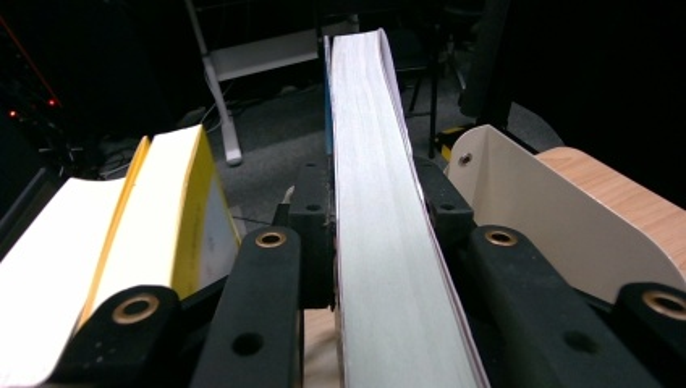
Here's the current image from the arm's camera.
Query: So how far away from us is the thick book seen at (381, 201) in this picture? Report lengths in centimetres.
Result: 8.6 centimetres.
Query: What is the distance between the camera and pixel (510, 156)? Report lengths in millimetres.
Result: 203 millimetres, roughly.
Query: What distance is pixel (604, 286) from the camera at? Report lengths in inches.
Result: Depth: 6.6 inches.
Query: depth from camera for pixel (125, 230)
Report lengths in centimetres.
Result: Its depth is about 9.7 centimetres.
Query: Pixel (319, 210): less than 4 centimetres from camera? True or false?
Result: false
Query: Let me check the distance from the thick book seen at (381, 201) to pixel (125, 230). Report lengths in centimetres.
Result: It's about 7.1 centimetres.
